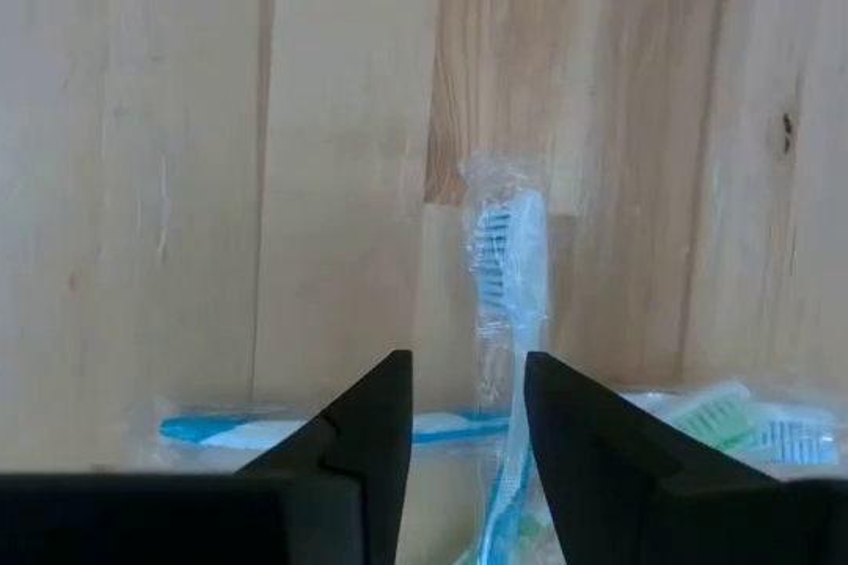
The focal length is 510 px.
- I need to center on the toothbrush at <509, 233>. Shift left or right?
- right
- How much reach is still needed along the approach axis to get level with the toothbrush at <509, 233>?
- 4.1 centimeters
